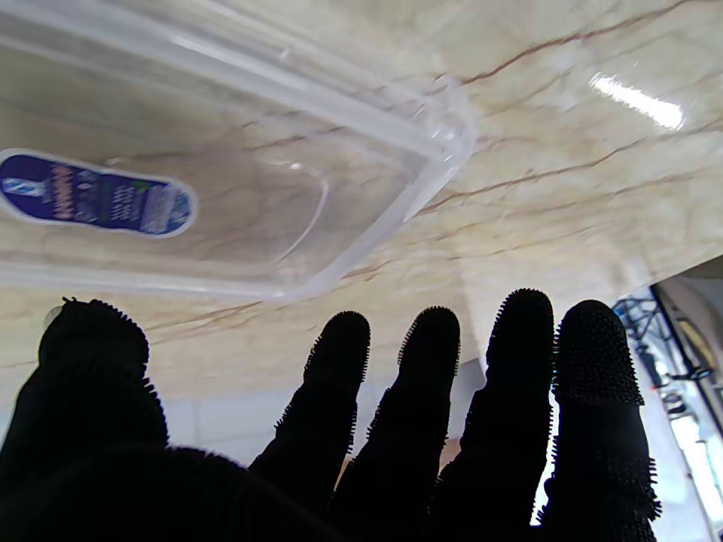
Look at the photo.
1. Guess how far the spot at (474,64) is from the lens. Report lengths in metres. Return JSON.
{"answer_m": 0.120}
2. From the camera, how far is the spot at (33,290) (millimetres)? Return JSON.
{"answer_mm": 204}
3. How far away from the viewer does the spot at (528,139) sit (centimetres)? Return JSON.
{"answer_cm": 15.4}
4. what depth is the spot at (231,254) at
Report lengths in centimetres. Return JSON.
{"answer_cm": 19.9}
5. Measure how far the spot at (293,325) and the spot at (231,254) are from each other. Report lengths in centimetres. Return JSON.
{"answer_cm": 12.4}
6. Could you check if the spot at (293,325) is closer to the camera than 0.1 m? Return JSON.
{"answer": false}
